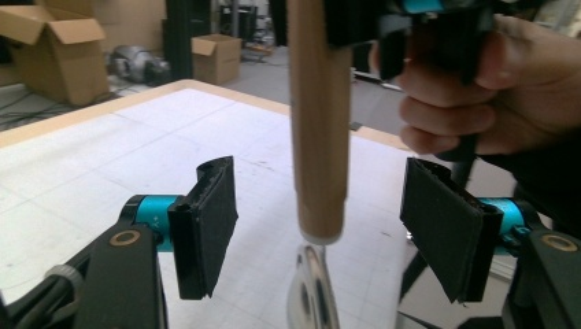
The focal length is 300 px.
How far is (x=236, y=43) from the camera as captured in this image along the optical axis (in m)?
2.750

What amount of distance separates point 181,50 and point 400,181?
1.275 meters

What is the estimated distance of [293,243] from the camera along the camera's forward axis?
1.001 feet

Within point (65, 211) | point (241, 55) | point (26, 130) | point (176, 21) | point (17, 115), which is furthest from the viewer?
point (241, 55)

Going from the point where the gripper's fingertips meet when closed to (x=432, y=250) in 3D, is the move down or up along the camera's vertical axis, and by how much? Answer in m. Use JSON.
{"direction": "down", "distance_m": 0.018}

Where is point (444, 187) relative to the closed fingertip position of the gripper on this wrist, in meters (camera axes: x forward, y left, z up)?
(-0.031, -0.034, 0.001)

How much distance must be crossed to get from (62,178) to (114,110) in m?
0.213

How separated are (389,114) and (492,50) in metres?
2.565

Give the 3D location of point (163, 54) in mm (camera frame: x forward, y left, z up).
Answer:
(3050, 1308, 1136)

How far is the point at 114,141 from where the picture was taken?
42.9 centimetres

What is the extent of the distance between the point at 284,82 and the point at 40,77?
1.910 metres

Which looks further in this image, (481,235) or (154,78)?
(154,78)

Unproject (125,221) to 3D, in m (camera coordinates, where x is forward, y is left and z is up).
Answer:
(0.078, 0.043, -0.015)

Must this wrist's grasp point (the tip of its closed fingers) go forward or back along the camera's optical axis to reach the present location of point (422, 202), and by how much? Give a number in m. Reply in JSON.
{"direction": "back", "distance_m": 0.021}

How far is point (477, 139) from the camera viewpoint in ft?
0.530

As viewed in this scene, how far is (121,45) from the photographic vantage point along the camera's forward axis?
2360 millimetres

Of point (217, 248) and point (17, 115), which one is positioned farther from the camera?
point (17, 115)

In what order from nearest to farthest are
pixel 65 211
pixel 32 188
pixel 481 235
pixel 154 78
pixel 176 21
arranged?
1. pixel 481 235
2. pixel 65 211
3. pixel 32 188
4. pixel 176 21
5. pixel 154 78

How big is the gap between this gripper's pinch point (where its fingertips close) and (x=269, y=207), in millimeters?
240

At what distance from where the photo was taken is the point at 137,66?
2289 millimetres

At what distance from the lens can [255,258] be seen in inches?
11.09

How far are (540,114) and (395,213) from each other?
23.2 cm

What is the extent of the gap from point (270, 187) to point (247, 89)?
240.2 centimetres

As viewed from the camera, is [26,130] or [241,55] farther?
[241,55]

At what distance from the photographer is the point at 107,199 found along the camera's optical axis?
12.83 inches

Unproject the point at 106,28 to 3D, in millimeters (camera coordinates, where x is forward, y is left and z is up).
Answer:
(2395, 1498, 1106)

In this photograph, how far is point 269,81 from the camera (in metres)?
2.951
